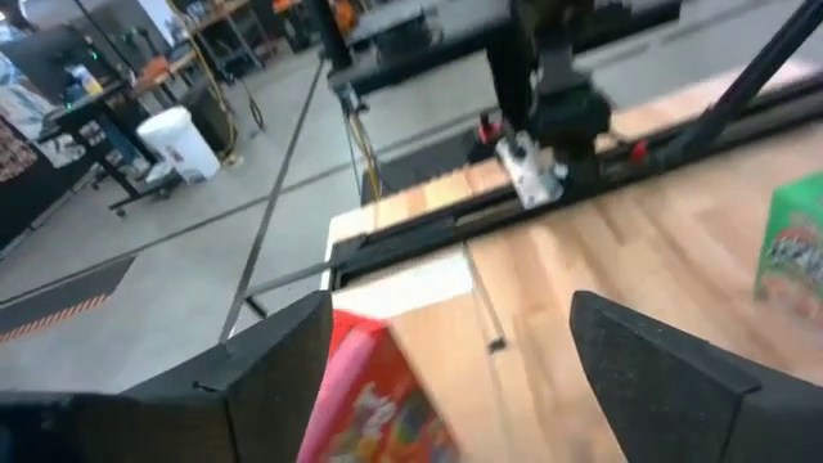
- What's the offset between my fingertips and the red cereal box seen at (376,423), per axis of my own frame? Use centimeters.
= left: 2.5, then down: 6.7, then forward: 2.8
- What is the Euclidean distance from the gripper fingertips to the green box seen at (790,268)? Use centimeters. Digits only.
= 36.4
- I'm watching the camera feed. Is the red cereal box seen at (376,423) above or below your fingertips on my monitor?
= below
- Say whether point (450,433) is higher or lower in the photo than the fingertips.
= lower
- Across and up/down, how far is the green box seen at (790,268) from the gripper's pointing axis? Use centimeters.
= right: 28.9, then down: 8.2
